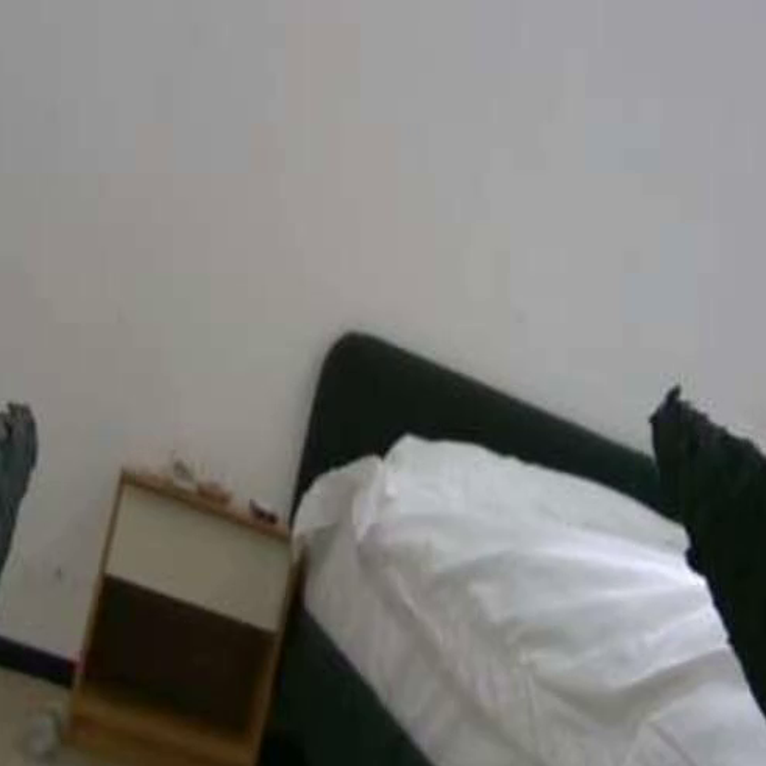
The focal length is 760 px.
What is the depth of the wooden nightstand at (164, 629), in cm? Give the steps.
Real span ≈ 39.1 cm
Opposite edges: (91, 613), (276, 655)
Apparent span = sqrt((276 - 91)^2 + (655 - 613)^2) = 190 px
Depth = focal length * real span / apparent span = 760 * 39.1 / 190 = 156.4 cm
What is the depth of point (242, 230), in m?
1.859
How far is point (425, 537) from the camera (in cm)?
100.6
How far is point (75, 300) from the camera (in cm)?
179.7
